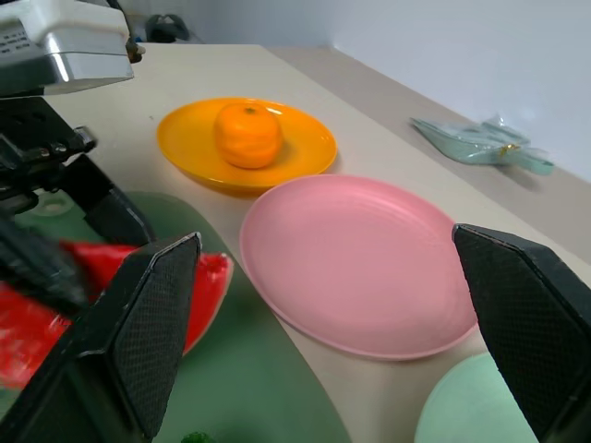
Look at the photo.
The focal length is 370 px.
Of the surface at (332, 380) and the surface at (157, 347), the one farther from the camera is the surface at (332, 380).
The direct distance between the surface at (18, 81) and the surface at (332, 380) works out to 206 mm.
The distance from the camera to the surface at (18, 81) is 122 mm.
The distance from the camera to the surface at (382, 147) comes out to 494 mm.
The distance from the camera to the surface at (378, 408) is 207 mm.
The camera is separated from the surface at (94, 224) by 203 mm.
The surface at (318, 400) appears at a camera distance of 206 mm.
